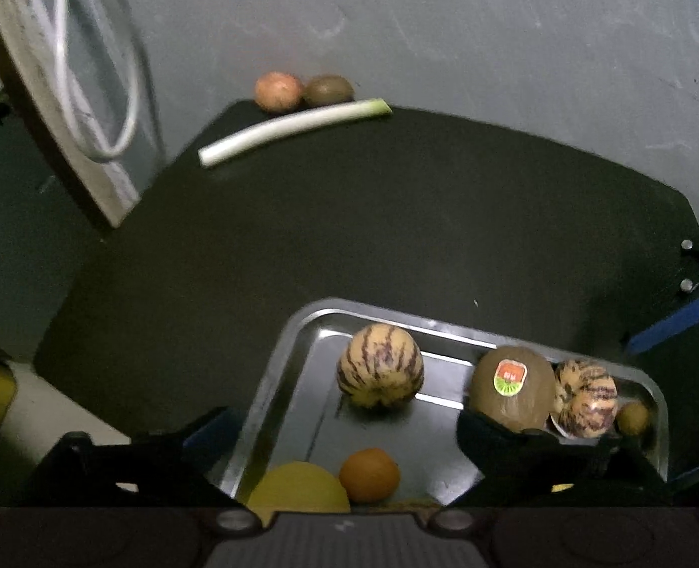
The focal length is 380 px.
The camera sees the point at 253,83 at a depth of 50.8 cm.
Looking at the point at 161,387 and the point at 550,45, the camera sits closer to the point at 161,387.
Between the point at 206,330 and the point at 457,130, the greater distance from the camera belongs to the point at 457,130.
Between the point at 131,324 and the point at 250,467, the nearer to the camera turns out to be the point at 250,467.
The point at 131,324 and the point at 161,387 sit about 7.9 cm from each other.
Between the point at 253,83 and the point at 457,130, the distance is 31.3 cm.
